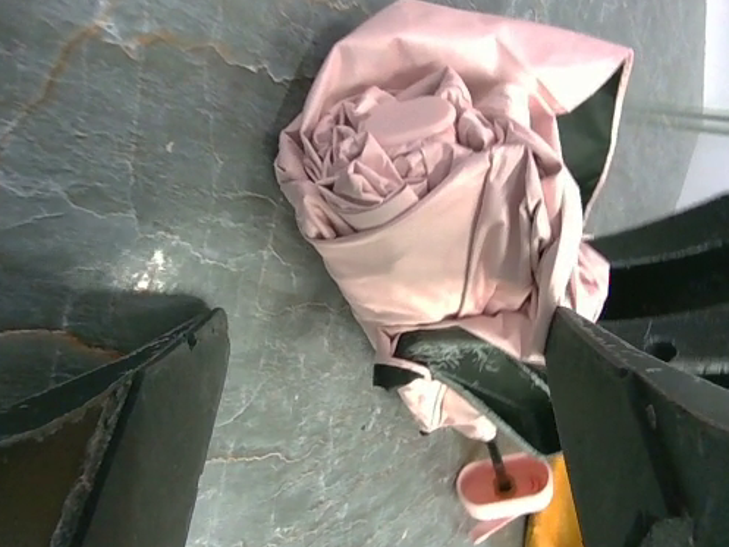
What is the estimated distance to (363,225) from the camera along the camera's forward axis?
14.1 cm

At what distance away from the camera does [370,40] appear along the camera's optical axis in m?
0.142

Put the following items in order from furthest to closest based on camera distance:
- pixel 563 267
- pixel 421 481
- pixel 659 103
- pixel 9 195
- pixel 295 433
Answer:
1. pixel 659 103
2. pixel 421 481
3. pixel 295 433
4. pixel 563 267
5. pixel 9 195

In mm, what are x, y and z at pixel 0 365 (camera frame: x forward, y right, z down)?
(113, -70, 18)

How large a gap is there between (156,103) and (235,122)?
0.88 inches

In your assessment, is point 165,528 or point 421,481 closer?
point 165,528

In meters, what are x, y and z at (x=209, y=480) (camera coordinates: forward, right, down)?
(0.168, -0.044, 0.059)

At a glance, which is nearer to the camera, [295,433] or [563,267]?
[563,267]

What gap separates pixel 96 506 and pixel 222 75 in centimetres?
9.4

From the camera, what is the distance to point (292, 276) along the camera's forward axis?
174 millimetres

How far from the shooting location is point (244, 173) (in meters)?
0.148

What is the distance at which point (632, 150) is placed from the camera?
19.43 inches

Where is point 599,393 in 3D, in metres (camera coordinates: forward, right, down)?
(0.109, 0.045, 0.023)

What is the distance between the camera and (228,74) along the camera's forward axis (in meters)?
0.136

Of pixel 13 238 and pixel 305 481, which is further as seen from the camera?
pixel 305 481

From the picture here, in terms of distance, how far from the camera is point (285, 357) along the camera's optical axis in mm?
181

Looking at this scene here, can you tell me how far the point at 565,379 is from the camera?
12.8 centimetres

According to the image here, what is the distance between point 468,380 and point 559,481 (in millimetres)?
381

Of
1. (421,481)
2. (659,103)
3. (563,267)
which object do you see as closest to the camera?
(563,267)

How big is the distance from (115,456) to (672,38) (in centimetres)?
59.1

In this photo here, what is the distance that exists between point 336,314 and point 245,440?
0.049 metres

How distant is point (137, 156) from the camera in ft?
0.405

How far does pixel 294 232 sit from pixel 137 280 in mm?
50
